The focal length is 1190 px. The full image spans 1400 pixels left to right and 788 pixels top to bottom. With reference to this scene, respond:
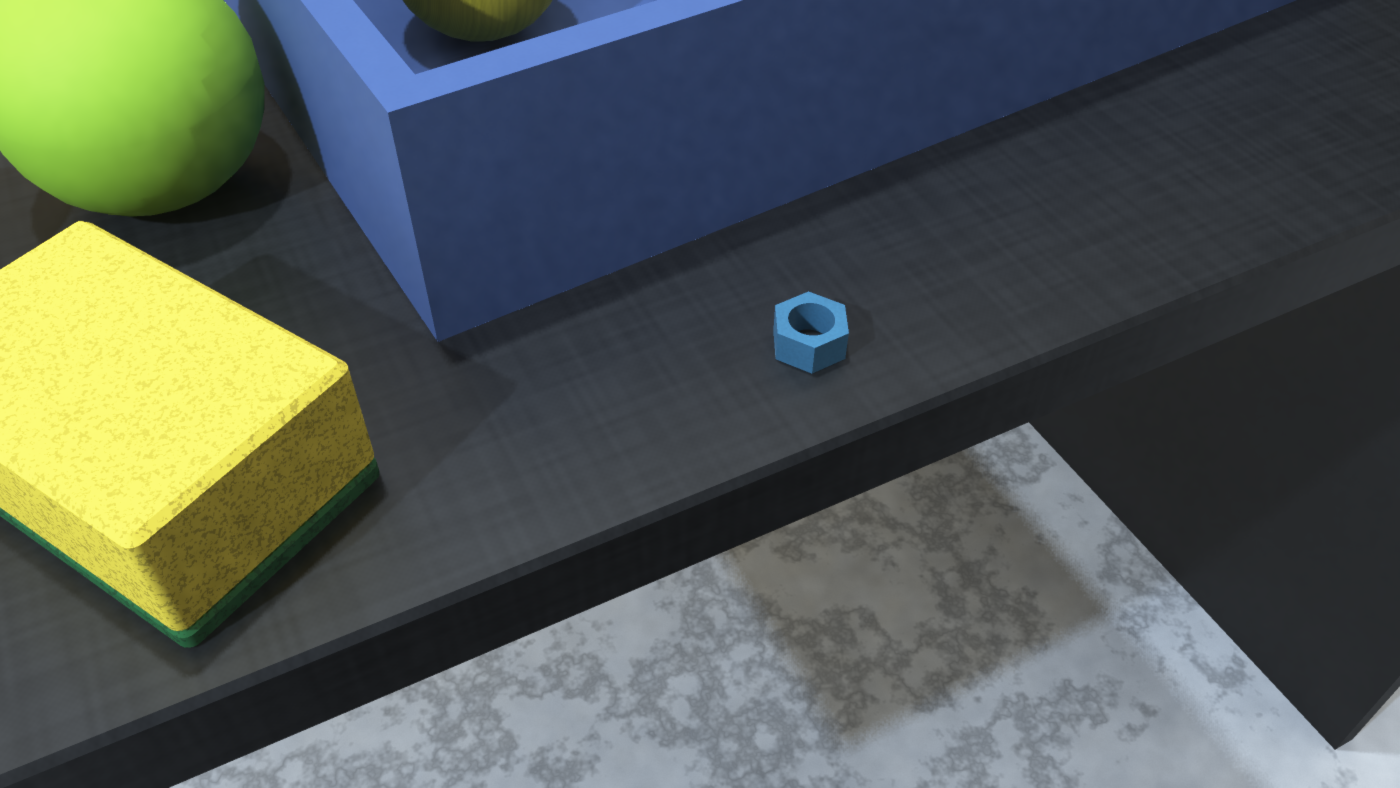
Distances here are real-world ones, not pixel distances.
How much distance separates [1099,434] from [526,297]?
862 millimetres

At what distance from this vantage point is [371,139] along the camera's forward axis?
0.991 feet

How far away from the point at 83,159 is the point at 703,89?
17.1cm

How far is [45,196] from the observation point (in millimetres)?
373

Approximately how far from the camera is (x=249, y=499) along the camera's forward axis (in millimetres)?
258

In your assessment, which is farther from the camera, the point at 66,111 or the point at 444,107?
the point at 66,111

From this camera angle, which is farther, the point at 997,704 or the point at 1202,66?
the point at 997,704

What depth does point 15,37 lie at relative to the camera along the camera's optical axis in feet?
1.03

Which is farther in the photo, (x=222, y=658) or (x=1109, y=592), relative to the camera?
(x=1109, y=592)

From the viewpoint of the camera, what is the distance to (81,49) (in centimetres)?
31.4

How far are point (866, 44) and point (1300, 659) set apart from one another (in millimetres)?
808

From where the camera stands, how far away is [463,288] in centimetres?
32.3

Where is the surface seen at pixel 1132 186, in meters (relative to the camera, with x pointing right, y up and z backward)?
(0.139, 0.067, -0.381)

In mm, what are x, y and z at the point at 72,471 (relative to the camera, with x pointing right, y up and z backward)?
(-130, -16, -246)

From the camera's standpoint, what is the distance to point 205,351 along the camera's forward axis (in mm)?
270

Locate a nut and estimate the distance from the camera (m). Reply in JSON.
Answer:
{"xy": [815, 319], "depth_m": 0.332}

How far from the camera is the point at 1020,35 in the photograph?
38.4 centimetres

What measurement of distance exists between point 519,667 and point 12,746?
30.07 inches
